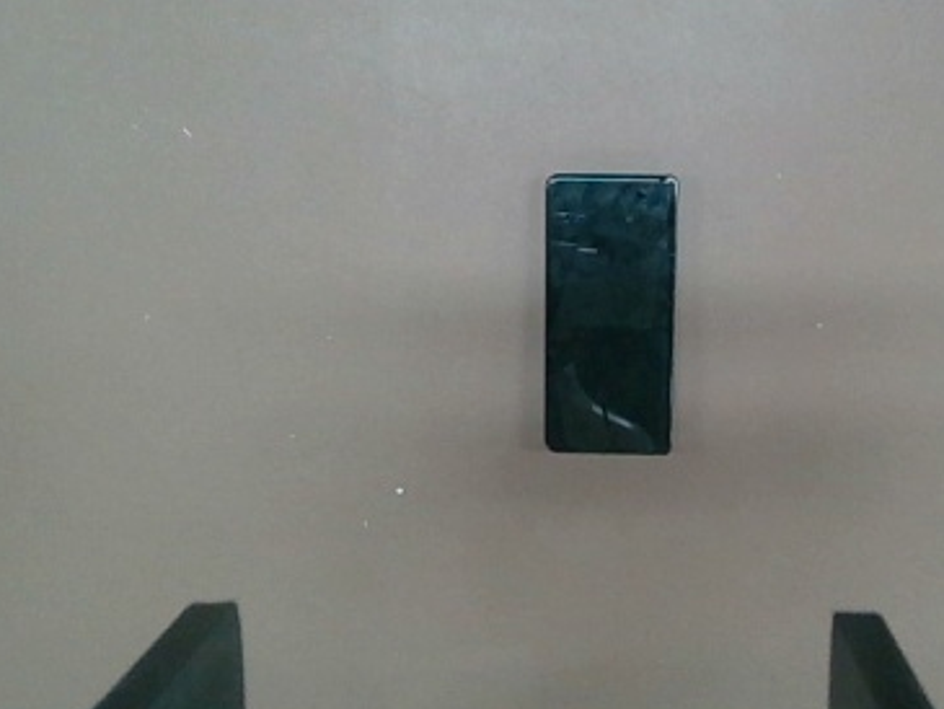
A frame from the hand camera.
Q: how far left or right do the fingers have to go to be in line with the phone @ column 609, row 221
Give it in centimeters.
A: 1.3 centimeters to the right.
Q: Along the approach axis, how far is the phone @ column 609, row 221 ahead of the jaws?
1. 83.2 centimeters
2. 39.1 centimeters
A: 2.
Q: To center the gripper's aim on the phone @ column 609, row 221, which vertical direction in the camera picture?
1. down
2. up
A: 2.
